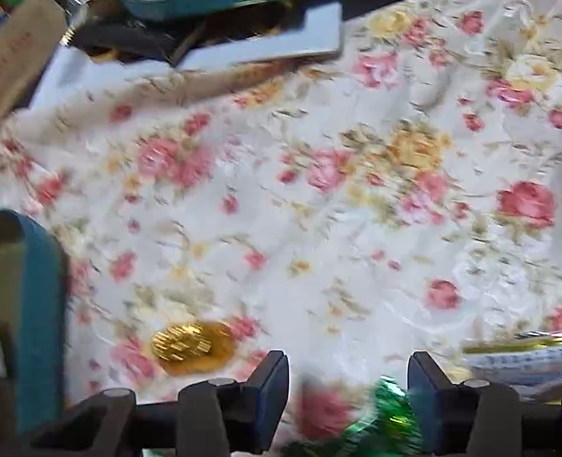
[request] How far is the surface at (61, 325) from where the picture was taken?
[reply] Somewhere near 23 centimeters.
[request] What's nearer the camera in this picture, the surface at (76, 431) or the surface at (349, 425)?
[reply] the surface at (76, 431)
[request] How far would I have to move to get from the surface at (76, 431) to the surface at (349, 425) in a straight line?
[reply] 12 centimeters or so.
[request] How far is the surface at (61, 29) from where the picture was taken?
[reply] Estimated at 34 centimeters.
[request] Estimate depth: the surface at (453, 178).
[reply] I'd say 21 centimeters.
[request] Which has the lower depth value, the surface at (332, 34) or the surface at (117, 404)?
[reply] The surface at (117, 404) is nearer the lens.
